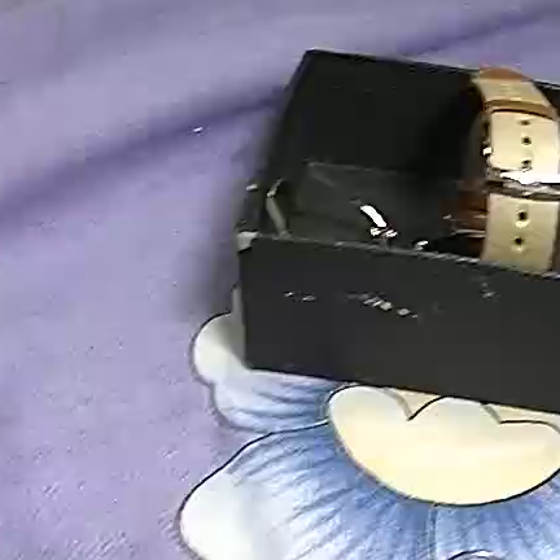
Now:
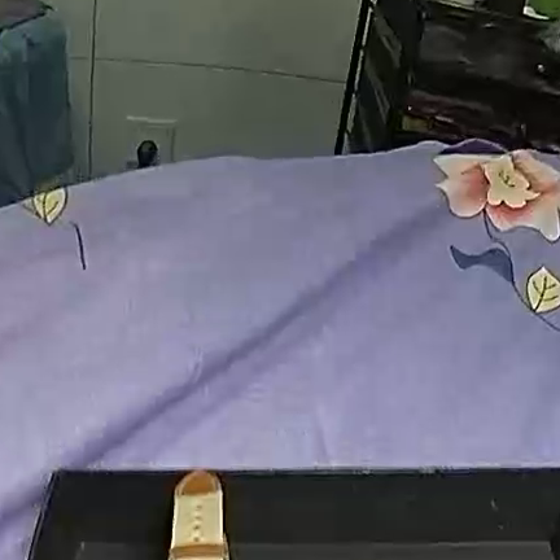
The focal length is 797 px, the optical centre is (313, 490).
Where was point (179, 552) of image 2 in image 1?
[502, 107]
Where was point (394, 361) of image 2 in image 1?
out of view
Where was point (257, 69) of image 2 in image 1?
out of view
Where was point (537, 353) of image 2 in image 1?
out of view
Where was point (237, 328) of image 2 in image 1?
[492, 4]
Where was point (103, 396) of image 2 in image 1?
[347, 24]
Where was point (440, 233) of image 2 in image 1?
out of view
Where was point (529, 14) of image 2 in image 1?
out of view
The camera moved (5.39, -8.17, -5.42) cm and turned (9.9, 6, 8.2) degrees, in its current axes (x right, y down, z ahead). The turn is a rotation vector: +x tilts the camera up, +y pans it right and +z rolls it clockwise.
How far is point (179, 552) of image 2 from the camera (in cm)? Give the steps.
In image 1: (502, 107)
Lens distortion: too large to triangulate
Estimated depth ≈ 23.5 cm
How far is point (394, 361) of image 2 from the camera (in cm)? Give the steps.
In image 1: out of view, so can't triangulate
Estimated depth ≈ 40.0 cm
